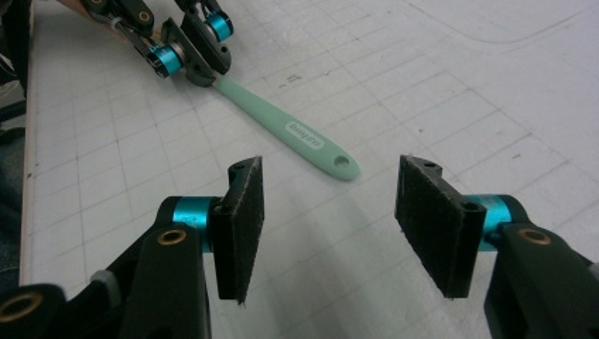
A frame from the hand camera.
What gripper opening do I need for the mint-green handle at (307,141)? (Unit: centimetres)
1.4cm

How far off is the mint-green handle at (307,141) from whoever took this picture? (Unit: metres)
0.159m

